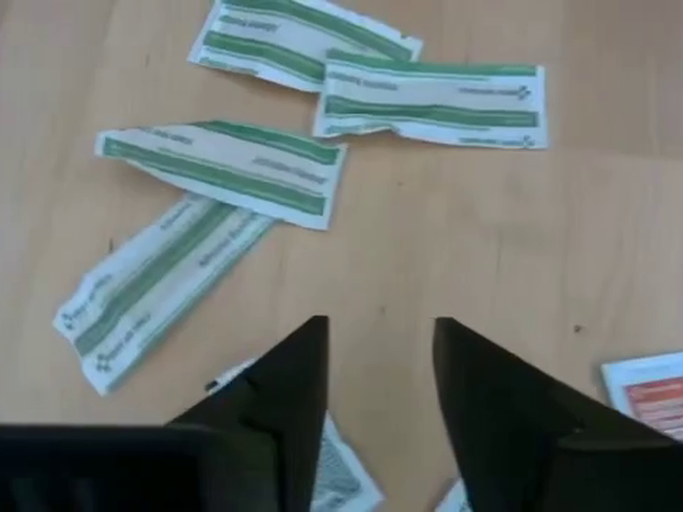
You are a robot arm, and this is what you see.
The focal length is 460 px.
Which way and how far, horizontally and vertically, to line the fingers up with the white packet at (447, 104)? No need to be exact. 1 inch to the right; 2 inches up.
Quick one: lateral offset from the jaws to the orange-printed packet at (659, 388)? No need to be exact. 4 inches to the right.
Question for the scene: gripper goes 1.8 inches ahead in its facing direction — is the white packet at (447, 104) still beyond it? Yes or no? Yes.
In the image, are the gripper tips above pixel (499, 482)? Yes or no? Yes.
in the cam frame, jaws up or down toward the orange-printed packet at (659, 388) Down.
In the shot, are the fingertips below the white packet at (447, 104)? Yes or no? Yes.
